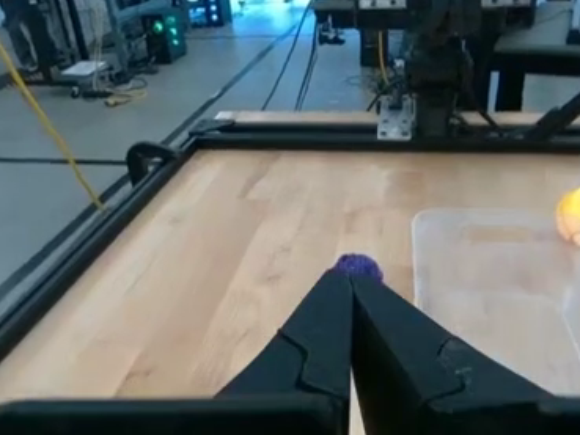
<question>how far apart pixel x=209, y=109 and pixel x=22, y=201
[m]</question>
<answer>I get 1.335 meters.</answer>
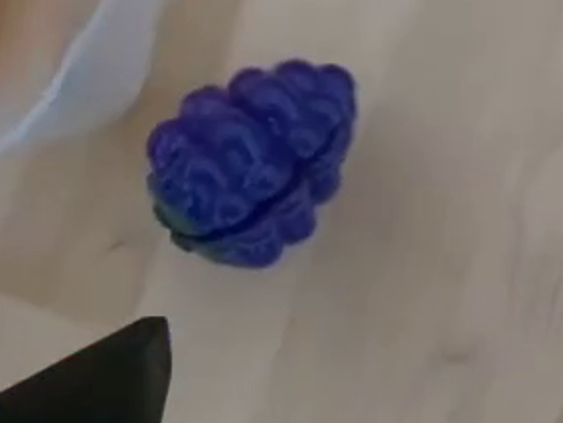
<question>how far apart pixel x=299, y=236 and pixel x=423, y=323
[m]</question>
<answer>I get 0.058 meters.</answer>
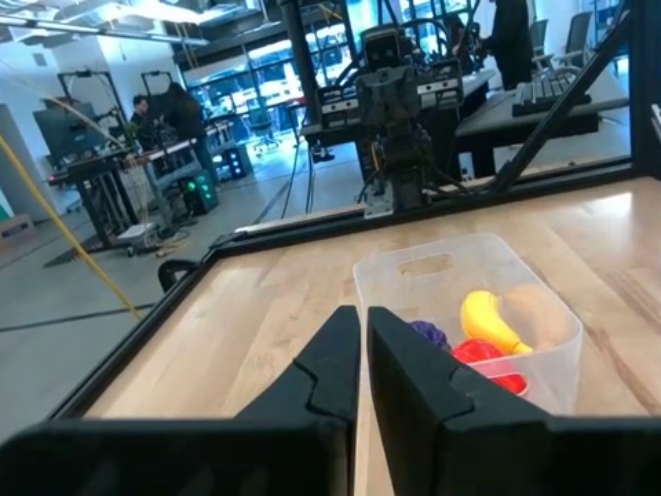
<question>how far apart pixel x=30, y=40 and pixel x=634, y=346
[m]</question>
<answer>I get 5.685 meters.</answer>
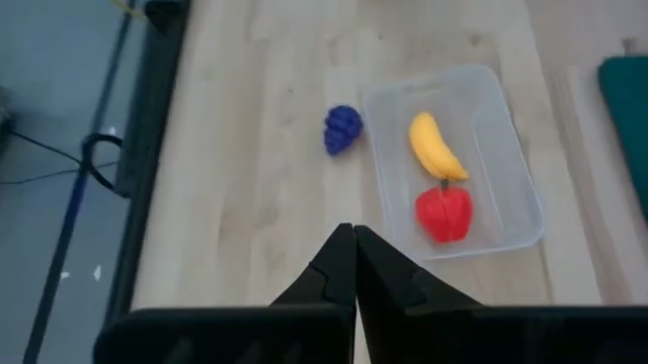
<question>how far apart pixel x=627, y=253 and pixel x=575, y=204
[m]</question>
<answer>I get 0.062 meters.</answer>
